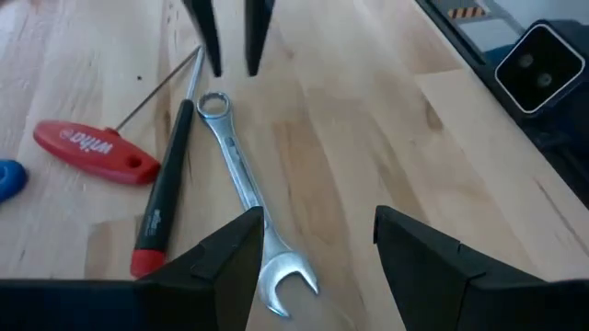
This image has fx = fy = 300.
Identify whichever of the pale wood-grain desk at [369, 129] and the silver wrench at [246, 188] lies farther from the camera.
The pale wood-grain desk
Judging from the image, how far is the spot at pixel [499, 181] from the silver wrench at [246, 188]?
Approximately 15.1cm
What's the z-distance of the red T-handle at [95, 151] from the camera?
Approximately 15.7cm
